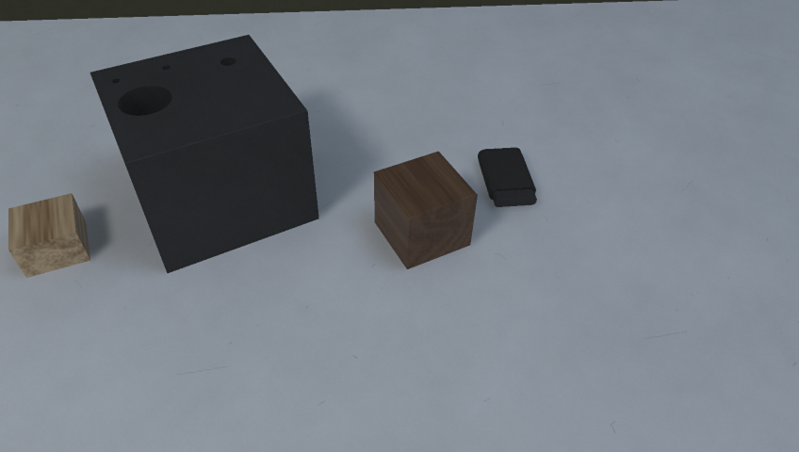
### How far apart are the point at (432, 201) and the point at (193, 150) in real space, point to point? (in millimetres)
120 millimeters

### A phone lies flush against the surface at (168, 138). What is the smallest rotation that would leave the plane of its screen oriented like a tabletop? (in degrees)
0°

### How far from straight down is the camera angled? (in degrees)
45°

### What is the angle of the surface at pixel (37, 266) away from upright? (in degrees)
0°

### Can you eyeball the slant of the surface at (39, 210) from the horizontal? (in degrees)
0°

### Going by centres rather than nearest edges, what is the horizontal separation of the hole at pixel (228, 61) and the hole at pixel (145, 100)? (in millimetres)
52 millimeters

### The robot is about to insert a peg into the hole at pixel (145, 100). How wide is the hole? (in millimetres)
27 millimeters

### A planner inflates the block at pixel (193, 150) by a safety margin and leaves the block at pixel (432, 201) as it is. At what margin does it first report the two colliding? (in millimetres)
33 millimeters

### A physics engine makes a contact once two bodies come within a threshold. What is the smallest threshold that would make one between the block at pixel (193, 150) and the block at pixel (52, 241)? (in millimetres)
32 millimeters

